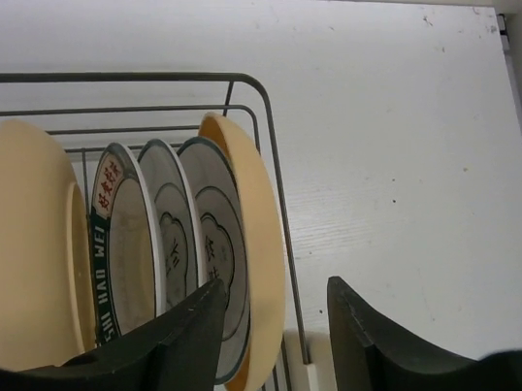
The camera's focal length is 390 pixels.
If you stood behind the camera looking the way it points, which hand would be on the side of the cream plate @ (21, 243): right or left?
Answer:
Left.
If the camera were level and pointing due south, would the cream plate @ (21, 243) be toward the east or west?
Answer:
East.
